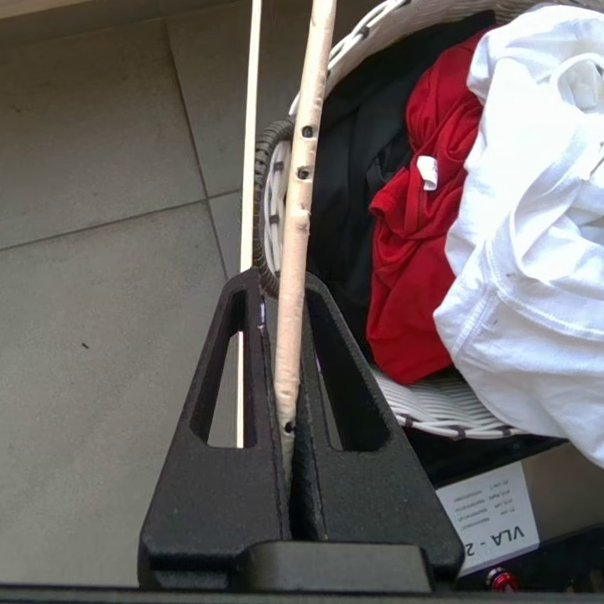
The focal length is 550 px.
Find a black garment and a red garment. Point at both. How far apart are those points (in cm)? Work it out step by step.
Black garment: at (362, 148), depth ≈ 42.2 cm
Red garment: at (414, 212), depth ≈ 40.2 cm
Offset in the image plane ≈ 6.2 cm
Depth offset = 42.2 − 40.2 = 2.0 cm
Straight-line distance = √(offset in the image plane² + depth offset²) = √(6.2² + 2.0²) = 6.5 cm
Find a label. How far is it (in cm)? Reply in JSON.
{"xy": [486, 502], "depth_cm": 52.2}
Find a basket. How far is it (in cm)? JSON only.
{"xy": [437, 408], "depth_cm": 44.9}
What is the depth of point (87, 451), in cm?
72.5
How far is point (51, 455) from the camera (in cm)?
72.1
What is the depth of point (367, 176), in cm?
41.9
